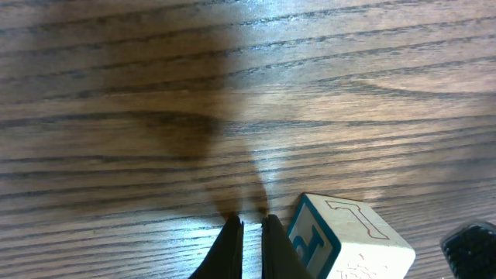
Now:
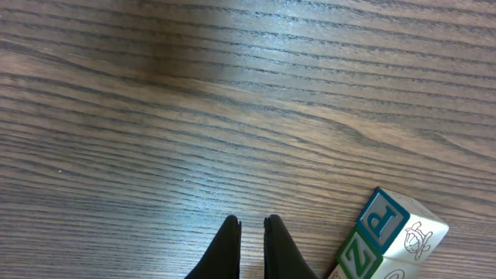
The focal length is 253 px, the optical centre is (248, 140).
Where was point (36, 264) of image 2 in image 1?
out of view
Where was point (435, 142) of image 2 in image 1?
[358, 94]
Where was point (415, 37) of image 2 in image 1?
out of view
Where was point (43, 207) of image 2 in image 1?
out of view
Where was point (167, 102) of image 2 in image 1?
out of view
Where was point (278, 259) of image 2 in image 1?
on the gripper
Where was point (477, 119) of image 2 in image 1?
[421, 35]
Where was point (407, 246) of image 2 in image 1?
out of view
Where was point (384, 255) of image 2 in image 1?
out of view
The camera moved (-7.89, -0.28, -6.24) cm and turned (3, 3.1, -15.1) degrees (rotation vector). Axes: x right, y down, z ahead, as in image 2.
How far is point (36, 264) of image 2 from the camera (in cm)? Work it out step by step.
In image 1: out of view, so can't triangulate
Depth ≈ 14.3 cm
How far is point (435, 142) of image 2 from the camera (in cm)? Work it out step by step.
In image 1: (358, 94)
Lens distortion: small
Corrected for the turn = (358, 94) rotated by (-3, -3.1, 15.1) degrees = (348, 136)
Shift in x = 348 - 435 = -87 px
Pixels from centre = 348 - 248 = 100 px
Depth = (focal length × move right - pixels from centre × move ahead) / shift = (253 × (-7.89) - 100 × (-6.24)) / (-87) = (-1996.17 - (-624)) / (-87) = -1372.17 / (-87) = 15.8 cm
